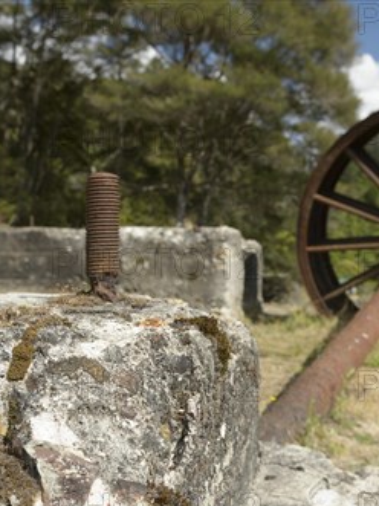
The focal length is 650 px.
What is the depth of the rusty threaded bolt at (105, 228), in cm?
68.5
